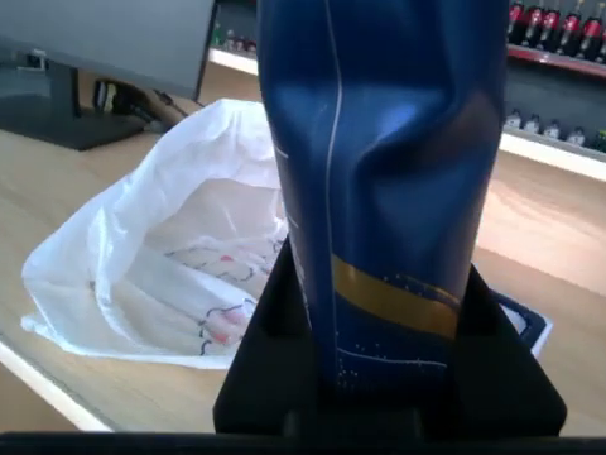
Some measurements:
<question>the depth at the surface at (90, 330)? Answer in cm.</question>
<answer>28.7 centimetres</answer>
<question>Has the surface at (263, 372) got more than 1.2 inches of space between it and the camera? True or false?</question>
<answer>True</answer>
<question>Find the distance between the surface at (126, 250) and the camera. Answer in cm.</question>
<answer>34.3 centimetres</answer>
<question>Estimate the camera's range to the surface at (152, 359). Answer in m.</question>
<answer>0.274 metres</answer>
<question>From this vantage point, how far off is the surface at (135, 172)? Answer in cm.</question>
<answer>39.2 centimetres</answer>
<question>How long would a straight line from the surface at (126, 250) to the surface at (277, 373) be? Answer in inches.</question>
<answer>12.0 inches</answer>
